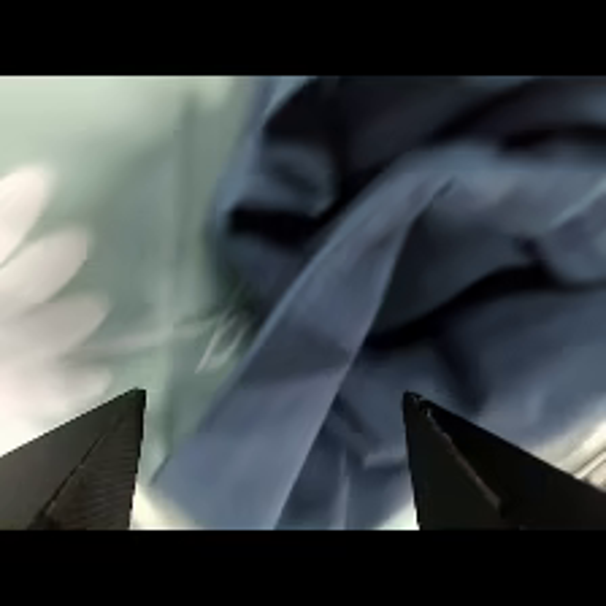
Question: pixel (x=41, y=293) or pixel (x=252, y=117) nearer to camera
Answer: pixel (x=41, y=293)

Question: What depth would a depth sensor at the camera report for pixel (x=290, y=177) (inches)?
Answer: 8.3

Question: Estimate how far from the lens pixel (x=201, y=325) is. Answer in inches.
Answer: 8.3

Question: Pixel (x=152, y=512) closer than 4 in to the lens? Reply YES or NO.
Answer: NO

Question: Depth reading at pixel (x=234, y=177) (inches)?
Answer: 8.1

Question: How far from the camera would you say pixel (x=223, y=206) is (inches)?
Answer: 8.1

